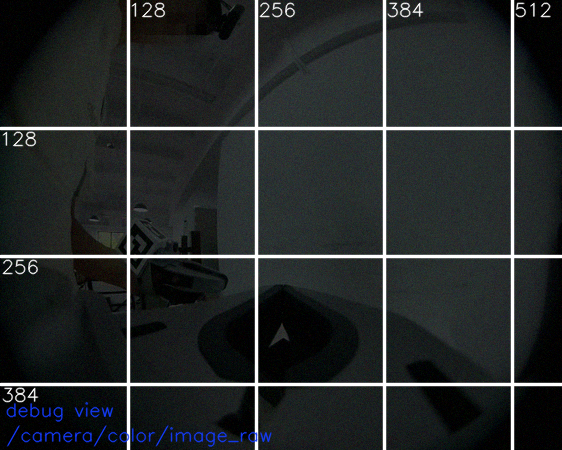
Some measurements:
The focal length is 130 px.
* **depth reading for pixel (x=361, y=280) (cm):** 36.0
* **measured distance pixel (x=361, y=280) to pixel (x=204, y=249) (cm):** 503.1
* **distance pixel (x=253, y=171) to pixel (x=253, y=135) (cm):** 29.5
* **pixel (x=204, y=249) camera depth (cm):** 431.6
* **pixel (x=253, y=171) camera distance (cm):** 75.4
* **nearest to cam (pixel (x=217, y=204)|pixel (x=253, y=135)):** pixel (x=253, y=135)
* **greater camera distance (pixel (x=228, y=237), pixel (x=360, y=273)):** pixel (x=228, y=237)
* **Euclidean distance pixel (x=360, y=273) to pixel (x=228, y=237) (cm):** 86.4
